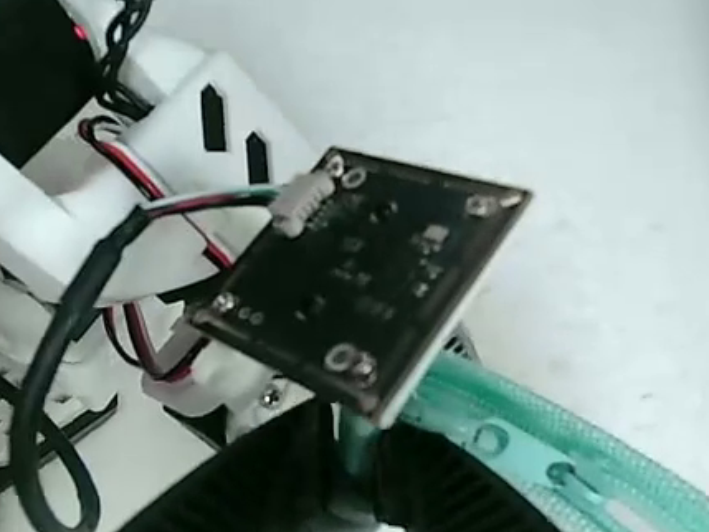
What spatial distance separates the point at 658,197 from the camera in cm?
45.0

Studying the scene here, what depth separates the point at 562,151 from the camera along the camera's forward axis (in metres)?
0.444

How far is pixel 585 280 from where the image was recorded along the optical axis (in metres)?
0.412

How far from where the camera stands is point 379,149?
408mm

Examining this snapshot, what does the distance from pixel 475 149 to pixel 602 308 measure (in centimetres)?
11.4

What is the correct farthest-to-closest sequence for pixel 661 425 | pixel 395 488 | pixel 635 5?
pixel 635 5 > pixel 661 425 > pixel 395 488

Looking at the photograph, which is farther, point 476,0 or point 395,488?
point 476,0

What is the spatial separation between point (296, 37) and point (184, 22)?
0.197 ft

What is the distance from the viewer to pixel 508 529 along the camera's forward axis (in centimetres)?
10.1

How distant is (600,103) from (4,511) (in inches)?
15.43

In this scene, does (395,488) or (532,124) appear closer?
(395,488)

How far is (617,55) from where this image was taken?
48.6 centimetres

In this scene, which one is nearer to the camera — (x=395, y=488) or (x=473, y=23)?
(x=395, y=488)

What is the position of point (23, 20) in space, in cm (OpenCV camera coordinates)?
(-7.3, -5.4, 17.2)

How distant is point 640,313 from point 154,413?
26.6 cm

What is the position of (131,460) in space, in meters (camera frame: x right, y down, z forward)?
(-0.095, 0.082, 0.316)

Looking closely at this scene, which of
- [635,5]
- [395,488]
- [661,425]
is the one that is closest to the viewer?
[395,488]

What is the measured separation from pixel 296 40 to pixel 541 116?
15.0cm

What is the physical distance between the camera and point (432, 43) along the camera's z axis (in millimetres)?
447

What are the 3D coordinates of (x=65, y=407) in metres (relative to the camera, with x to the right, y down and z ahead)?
(-0.118, 0.058, 0.306)

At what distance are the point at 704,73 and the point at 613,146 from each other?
0.344 ft

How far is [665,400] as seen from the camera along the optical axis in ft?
1.298

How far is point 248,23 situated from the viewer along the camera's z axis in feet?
1.367
